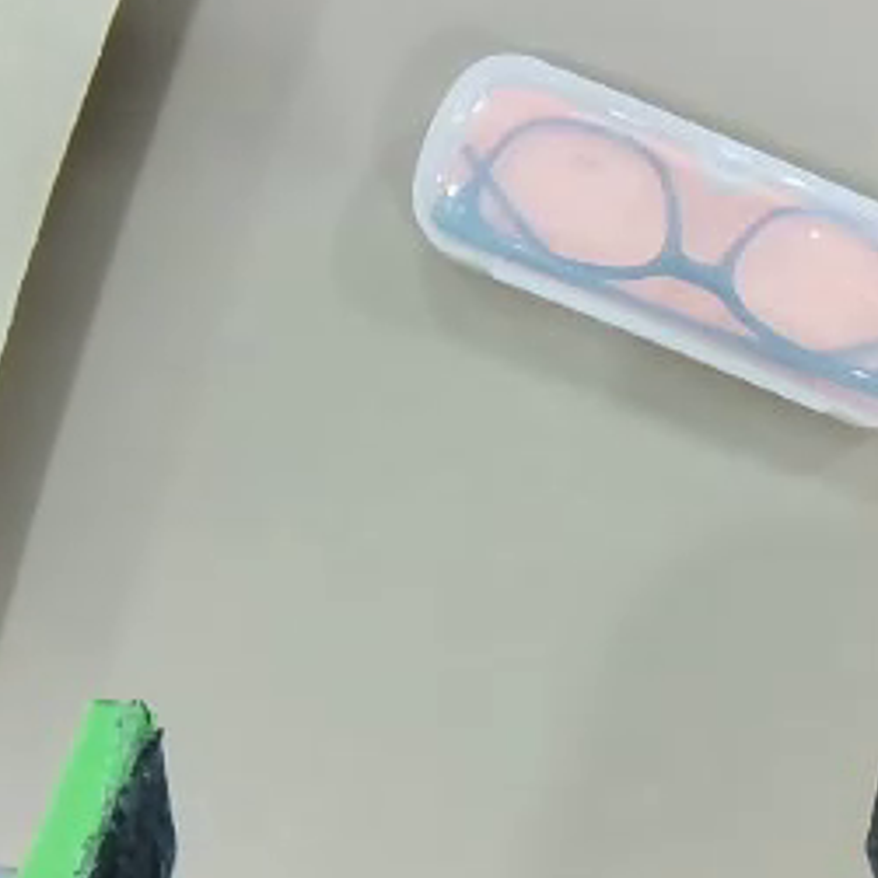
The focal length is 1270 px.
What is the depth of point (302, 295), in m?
0.363
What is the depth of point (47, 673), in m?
0.354
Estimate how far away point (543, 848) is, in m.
0.360
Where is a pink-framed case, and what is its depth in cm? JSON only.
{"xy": [697, 285], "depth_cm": 35.5}
